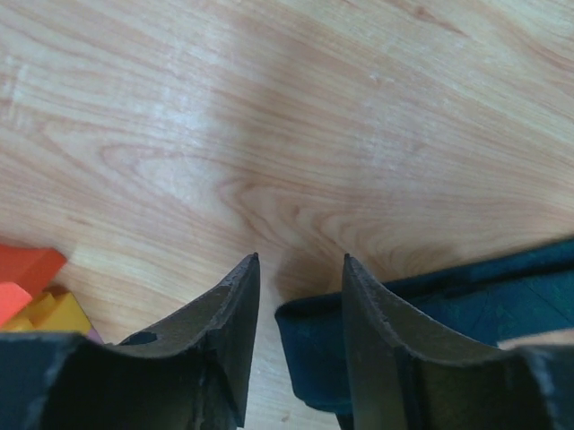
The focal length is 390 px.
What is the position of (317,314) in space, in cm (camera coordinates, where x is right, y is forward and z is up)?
(1.2, 15.5, -4.0)

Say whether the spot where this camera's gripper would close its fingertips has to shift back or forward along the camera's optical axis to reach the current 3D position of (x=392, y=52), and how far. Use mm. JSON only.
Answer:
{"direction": "back", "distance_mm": 19}

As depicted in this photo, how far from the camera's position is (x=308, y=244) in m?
0.159

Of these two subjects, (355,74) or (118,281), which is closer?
(355,74)

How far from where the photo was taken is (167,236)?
6.11 inches

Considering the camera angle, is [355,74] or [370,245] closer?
[355,74]

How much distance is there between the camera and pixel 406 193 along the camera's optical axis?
0.498ft

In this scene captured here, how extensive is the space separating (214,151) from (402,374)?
105 mm

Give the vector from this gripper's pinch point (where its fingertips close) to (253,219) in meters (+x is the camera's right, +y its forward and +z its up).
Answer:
(-0.019, 0.005, 0.017)

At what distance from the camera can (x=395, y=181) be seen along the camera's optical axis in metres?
0.149

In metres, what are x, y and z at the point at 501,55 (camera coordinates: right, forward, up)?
(0.075, 0.132, 0.056)

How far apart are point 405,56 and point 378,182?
0.150ft

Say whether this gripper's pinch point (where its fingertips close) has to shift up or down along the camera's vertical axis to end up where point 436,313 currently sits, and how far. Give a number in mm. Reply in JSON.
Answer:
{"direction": "down", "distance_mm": 23}

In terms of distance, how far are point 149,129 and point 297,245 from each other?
0.232 feet

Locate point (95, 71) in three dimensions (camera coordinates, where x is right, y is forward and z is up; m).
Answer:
(-0.063, 0.130, 0.047)

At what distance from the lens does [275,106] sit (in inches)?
5.37

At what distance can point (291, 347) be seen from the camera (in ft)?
0.503

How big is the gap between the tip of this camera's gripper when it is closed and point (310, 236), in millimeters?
14

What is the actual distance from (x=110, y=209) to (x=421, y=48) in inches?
5.00

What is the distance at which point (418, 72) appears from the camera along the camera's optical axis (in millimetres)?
133

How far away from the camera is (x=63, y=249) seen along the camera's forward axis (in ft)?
0.512

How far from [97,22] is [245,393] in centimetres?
12.2

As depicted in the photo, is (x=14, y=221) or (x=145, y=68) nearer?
(x=145, y=68)

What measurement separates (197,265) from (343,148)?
0.076m

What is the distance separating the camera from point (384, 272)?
0.167 m
